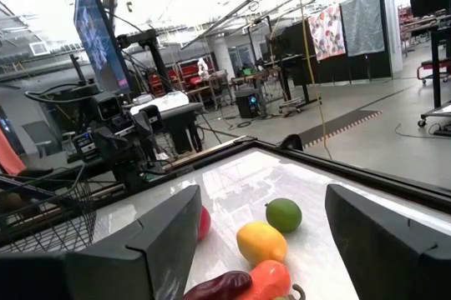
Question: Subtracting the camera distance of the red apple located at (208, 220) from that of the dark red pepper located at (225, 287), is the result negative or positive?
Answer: negative

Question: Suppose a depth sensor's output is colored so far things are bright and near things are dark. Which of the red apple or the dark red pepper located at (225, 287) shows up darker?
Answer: the dark red pepper

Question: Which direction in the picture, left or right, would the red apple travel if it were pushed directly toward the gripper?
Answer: right

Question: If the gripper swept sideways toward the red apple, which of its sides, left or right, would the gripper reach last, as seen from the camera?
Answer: left

